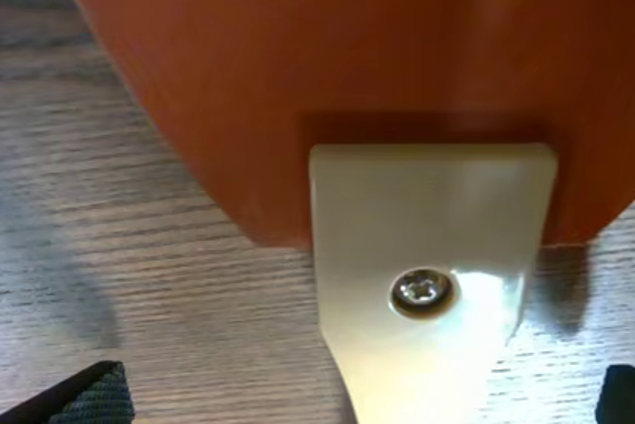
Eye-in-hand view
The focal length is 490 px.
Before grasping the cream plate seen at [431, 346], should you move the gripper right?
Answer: Yes
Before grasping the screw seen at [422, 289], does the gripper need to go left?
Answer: No
